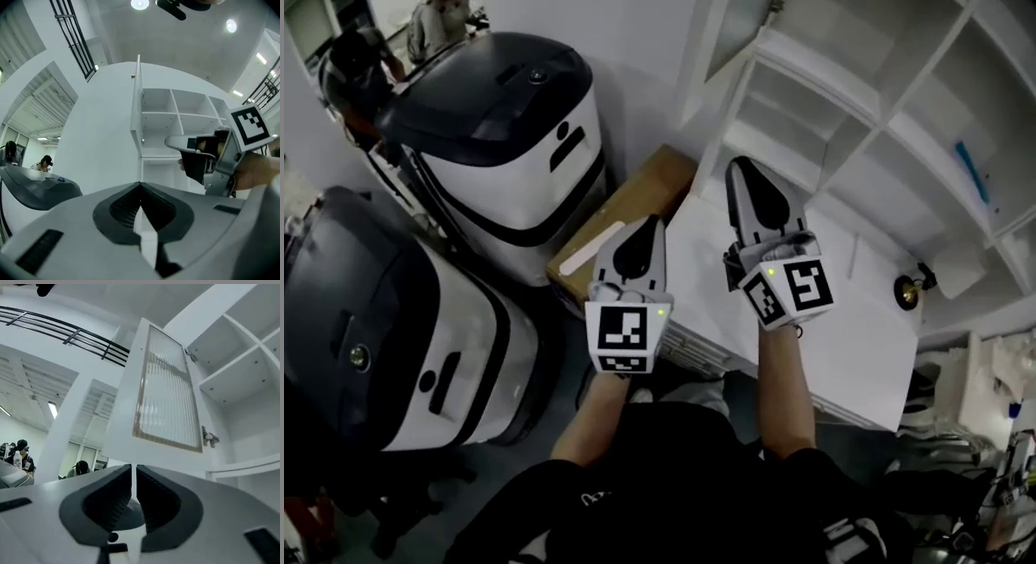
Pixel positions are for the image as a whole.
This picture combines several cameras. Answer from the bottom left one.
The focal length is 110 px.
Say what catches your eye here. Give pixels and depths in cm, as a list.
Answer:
- cabinet door (166,391): 29.7 cm

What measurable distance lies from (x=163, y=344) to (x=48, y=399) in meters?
3.341

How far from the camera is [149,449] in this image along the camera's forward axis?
0.209m

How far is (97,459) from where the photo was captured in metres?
6.333

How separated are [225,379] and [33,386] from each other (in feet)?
11.773

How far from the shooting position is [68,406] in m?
1.193

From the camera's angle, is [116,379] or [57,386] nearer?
[116,379]

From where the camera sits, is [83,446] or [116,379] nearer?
[116,379]

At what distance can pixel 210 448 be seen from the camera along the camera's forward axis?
0.316m

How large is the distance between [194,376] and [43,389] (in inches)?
127.55

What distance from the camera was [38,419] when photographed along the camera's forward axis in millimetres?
3658

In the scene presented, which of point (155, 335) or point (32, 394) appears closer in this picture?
point (155, 335)

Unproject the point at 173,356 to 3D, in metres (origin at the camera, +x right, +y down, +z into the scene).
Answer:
(0.139, -0.269, 0.404)

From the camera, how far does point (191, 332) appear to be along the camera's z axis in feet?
3.144

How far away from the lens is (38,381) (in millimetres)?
1985

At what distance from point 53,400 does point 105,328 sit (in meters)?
2.627

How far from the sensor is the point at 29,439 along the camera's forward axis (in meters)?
3.671

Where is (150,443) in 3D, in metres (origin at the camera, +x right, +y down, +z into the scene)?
(0.019, 0.037, 0.215)
